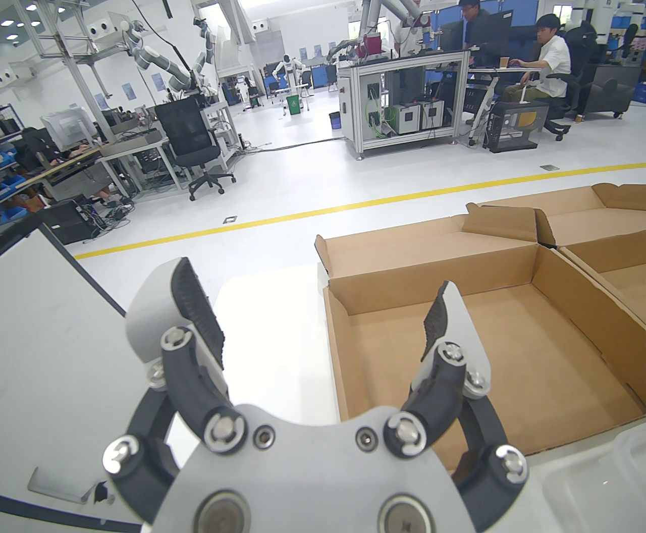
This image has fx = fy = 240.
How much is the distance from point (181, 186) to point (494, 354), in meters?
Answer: About 3.72 m.
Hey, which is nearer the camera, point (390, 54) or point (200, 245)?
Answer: Point (200, 245).
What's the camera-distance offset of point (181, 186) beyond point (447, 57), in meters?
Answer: About 0.88 m.
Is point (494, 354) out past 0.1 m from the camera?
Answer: Yes.
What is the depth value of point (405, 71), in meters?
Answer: About 2.74 m.
